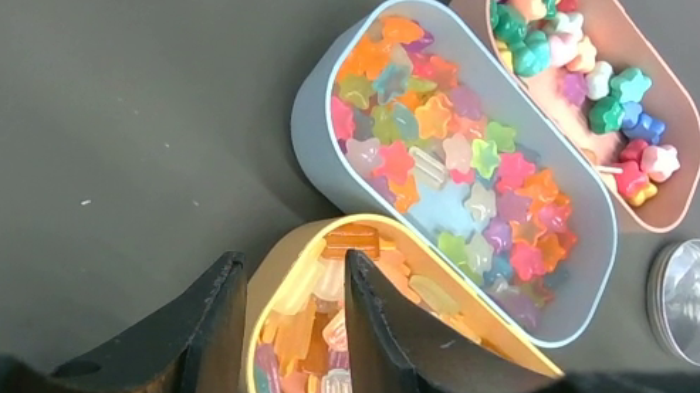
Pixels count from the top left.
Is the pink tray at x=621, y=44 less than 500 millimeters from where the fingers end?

yes

